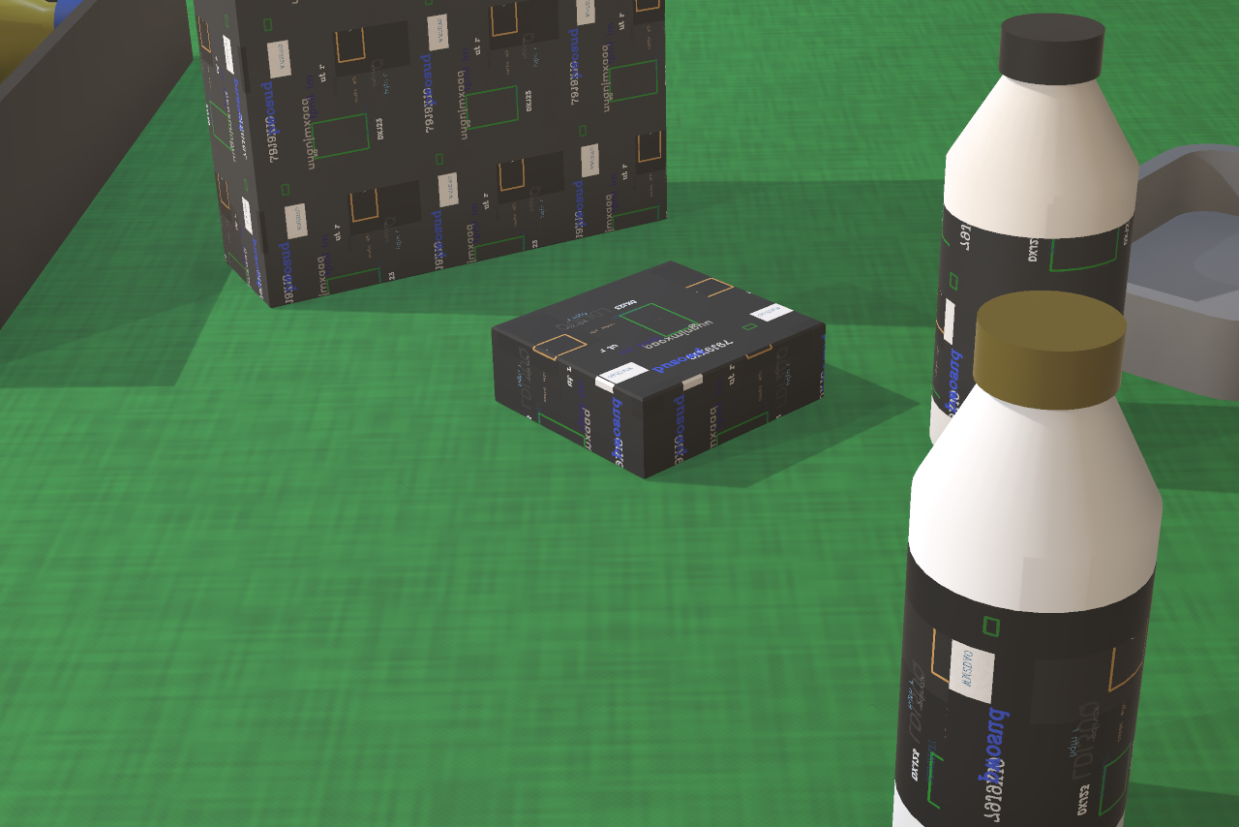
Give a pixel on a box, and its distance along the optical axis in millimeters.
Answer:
[658,366], 616 millimeters

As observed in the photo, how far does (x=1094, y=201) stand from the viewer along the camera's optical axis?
0.563 m

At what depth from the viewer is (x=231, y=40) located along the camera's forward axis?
2.273 feet

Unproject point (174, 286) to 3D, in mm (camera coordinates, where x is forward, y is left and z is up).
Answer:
(754, 174, 50)

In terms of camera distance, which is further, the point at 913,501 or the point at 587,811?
the point at 587,811

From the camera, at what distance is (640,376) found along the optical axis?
24.00 inches

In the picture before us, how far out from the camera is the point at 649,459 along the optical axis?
0.606 metres

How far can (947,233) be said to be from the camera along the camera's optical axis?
0.591 meters

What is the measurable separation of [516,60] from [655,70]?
6.3 cm

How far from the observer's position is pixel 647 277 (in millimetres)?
680

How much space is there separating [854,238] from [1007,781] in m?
0.398

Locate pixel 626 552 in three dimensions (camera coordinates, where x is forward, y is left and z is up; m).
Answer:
(0.570, -0.002, -0.041)

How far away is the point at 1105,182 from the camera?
22.18 inches

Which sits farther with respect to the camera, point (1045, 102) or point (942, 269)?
point (942, 269)

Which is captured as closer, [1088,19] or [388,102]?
[1088,19]

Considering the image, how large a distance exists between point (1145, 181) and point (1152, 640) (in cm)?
28.6

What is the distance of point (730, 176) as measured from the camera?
0.850 meters

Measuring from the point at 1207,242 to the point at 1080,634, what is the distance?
1.339 ft
